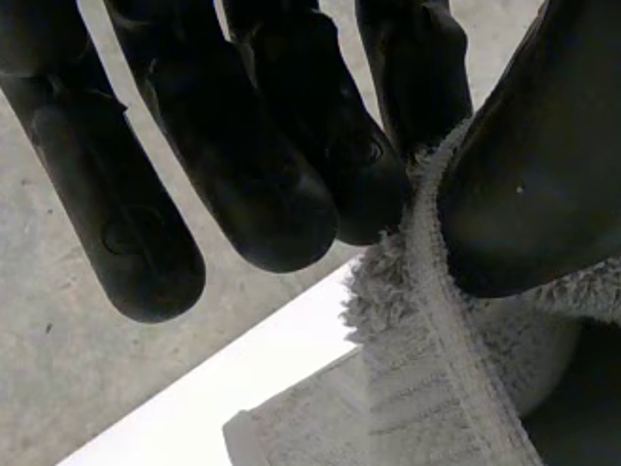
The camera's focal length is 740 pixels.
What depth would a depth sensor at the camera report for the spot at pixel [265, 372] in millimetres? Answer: 569 millimetres
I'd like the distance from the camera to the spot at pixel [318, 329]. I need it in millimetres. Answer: 604 millimetres
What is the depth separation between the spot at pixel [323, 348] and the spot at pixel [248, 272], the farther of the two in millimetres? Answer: 152 millimetres
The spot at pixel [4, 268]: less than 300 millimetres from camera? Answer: No
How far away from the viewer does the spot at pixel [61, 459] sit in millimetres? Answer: 630 millimetres
